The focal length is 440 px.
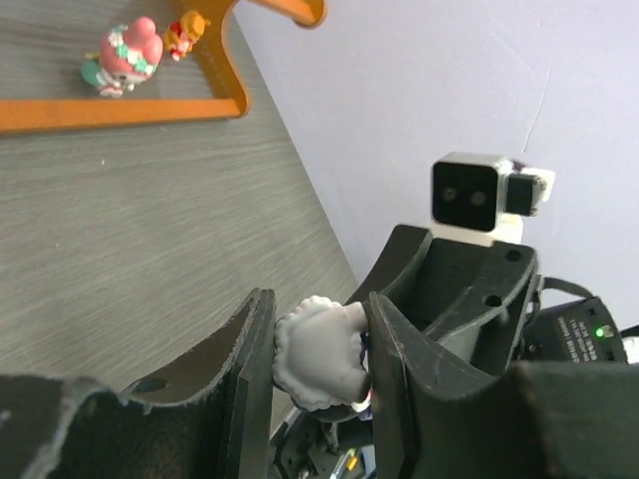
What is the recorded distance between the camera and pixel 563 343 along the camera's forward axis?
0.867 feet

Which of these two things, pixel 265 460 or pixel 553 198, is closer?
pixel 265 460

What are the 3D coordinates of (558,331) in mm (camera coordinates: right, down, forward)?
(149, 57, 268)

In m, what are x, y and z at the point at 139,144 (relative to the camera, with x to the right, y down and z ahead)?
(-0.166, -0.088, 0.412)

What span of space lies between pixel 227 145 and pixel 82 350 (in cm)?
31.2

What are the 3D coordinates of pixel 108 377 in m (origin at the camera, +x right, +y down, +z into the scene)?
(-0.146, 0.095, 0.304)

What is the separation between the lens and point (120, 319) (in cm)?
32.8

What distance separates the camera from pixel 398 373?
8.2 cm

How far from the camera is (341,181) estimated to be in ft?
2.378

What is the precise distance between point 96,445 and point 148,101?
16.51 inches

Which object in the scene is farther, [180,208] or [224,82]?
[224,82]

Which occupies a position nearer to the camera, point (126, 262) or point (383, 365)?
point (383, 365)

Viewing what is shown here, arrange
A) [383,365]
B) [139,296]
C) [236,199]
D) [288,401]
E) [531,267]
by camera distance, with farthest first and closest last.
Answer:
[236,199]
[288,401]
[139,296]
[531,267]
[383,365]

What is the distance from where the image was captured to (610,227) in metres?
0.615

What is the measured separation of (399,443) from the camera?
81 millimetres

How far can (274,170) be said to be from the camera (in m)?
0.618

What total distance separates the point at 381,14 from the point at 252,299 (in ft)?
2.067

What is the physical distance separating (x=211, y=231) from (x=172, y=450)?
41.5cm

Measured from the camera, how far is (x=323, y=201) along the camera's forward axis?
743 millimetres

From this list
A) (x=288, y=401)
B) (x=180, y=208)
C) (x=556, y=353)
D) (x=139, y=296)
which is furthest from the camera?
(x=288, y=401)

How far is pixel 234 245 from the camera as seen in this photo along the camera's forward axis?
0.478 meters

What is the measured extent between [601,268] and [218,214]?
551 mm

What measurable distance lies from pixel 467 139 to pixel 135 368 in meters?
0.538
